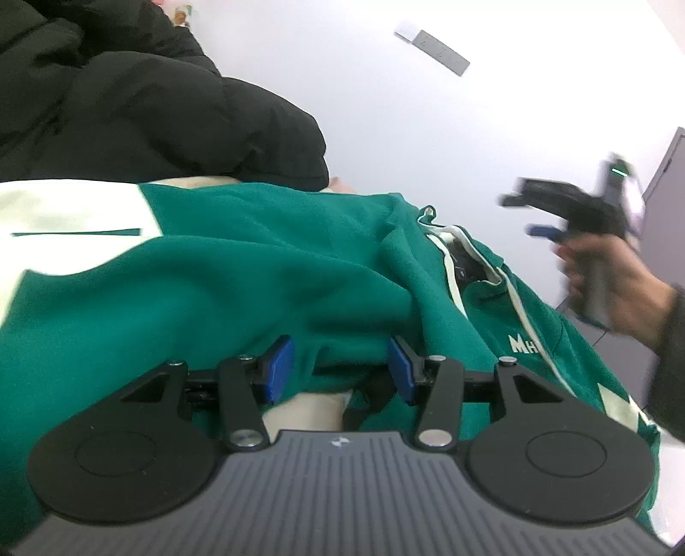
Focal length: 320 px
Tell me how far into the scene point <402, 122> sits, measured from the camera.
About 123 cm.
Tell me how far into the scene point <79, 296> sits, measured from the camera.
About 9 cm.
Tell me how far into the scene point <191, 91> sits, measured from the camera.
About 23 cm.
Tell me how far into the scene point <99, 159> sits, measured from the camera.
About 18 cm.
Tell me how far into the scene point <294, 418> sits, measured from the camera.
About 14 cm.
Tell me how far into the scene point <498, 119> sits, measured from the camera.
About 117 cm.
